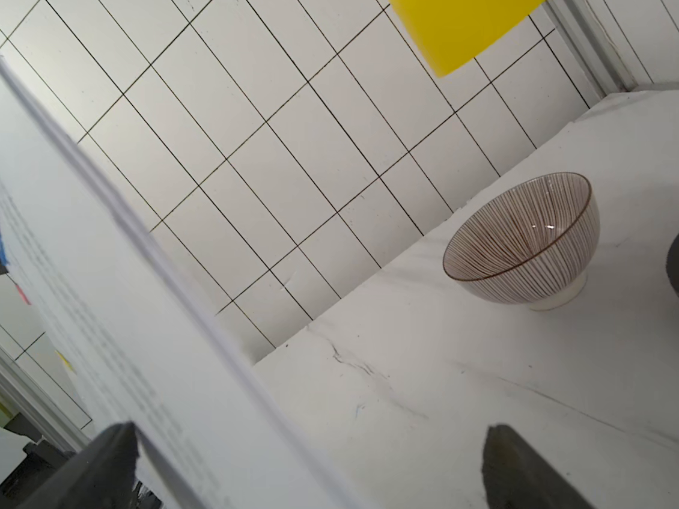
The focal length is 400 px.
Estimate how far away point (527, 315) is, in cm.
30.3
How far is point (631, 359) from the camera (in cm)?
22.1
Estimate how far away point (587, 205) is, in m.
0.26
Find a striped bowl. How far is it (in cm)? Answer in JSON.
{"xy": [493, 254], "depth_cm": 34.8}
